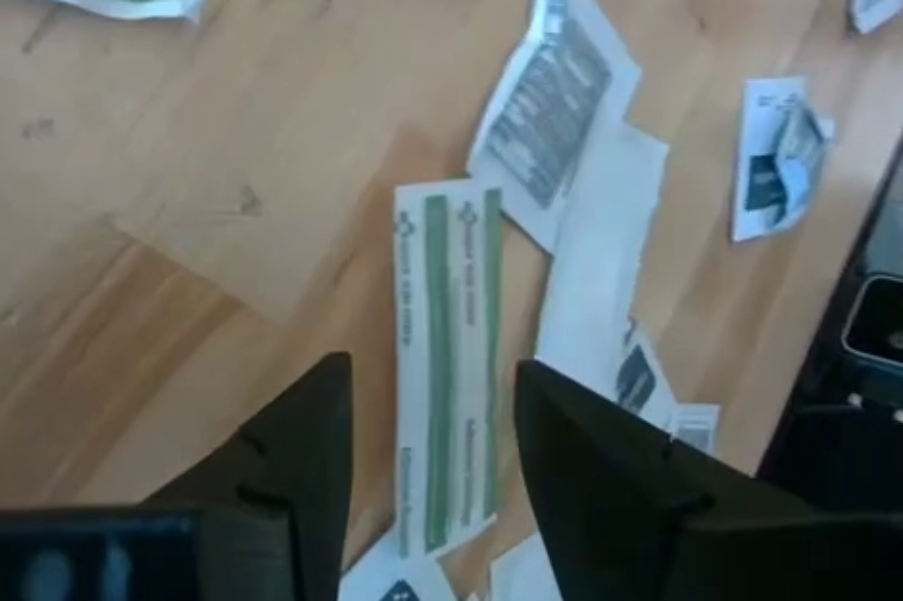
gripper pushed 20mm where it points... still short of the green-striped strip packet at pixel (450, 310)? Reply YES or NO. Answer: YES
